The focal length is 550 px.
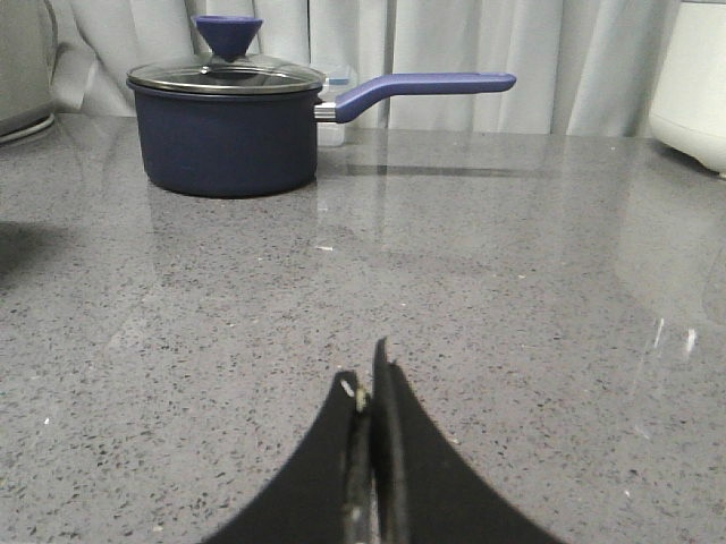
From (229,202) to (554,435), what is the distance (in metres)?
0.330

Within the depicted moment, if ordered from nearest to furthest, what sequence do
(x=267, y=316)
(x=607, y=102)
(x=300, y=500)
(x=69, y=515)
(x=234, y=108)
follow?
(x=300, y=500) → (x=69, y=515) → (x=267, y=316) → (x=234, y=108) → (x=607, y=102)

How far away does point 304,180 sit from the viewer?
493 mm

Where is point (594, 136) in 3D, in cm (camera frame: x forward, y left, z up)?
(70.1, -28.5, 15.5)

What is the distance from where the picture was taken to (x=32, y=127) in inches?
25.06

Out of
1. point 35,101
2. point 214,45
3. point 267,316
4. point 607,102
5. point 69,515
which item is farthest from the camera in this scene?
point 607,102

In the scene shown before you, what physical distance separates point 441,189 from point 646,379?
280mm

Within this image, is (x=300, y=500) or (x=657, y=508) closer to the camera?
(x=300, y=500)

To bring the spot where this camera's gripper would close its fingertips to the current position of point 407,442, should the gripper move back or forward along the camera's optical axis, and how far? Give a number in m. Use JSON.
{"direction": "back", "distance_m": 0.033}

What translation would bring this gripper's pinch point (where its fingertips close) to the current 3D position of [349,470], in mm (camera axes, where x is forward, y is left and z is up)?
(-40, 3, 3)

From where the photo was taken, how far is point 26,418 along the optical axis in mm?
223

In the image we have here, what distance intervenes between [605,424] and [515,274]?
5.24 inches

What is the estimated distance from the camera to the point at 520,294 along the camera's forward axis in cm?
32.0

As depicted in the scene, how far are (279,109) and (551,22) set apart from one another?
39.3cm

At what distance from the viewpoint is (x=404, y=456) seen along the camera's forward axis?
0.264 ft

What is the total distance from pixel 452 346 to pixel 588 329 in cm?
7.5

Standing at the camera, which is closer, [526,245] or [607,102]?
[526,245]

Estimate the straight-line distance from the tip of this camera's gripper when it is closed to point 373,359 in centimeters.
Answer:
13.1

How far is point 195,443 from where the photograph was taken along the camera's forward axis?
0.693 feet

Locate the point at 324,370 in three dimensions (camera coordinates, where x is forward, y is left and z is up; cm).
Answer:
(25.3, 1.9, -5.0)

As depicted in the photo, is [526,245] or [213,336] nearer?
[213,336]

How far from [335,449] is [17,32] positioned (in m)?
0.655

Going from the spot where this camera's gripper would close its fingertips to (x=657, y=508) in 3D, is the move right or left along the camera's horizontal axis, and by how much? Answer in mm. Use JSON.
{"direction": "right", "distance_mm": 96}

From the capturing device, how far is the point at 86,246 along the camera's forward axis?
0.379m

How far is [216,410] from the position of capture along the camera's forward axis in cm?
22.8

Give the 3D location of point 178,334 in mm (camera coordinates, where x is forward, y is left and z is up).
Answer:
(279, 94, -37)

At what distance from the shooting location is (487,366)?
25.7cm
